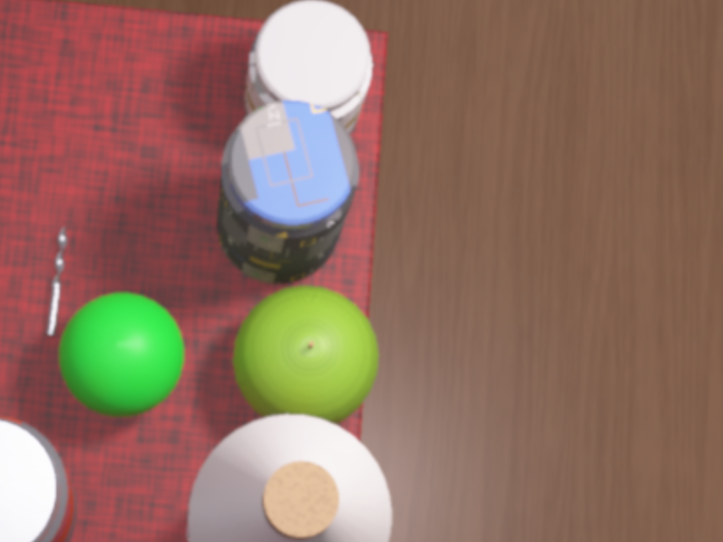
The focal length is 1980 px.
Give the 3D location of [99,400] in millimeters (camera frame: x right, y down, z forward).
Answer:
(-138, 68, 1051)

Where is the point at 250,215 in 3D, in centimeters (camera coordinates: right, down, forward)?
(-5.6, -2.8, 100.0)

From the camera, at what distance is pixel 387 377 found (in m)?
1.889

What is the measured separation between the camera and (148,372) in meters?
1.046

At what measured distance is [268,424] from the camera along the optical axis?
865mm

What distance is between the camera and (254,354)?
105.2cm

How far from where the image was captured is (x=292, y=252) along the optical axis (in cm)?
103.8

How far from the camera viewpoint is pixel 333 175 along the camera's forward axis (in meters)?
0.991

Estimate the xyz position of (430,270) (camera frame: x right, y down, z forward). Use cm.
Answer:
(6.6, -0.1, 191.4)

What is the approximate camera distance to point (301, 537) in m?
0.790

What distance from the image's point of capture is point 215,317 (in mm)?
1116

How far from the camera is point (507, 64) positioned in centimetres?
196.5
